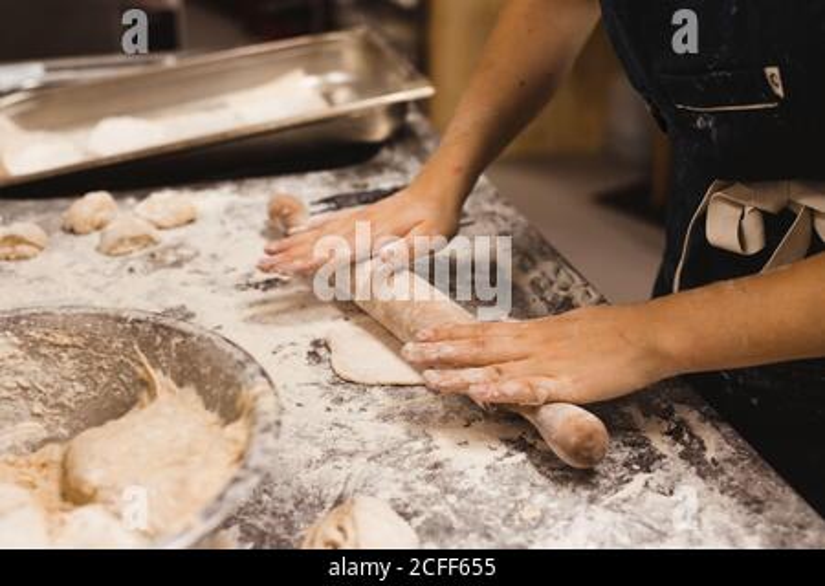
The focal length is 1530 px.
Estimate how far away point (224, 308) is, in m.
1.449
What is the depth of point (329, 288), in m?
1.472
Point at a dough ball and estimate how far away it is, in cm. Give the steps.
Position in the image: (362, 528)
Endpoints: (307, 533), (411, 528)
Span in pixels = sqrt((411 - 307)^2 + (533 - 528)^2) = 104 px
Actual span: about 7.5 cm
Distance from the camera = focal length * actual span / span in pixels = 1530 * 7.5 / 104 = 110.3 cm
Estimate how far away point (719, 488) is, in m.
1.149
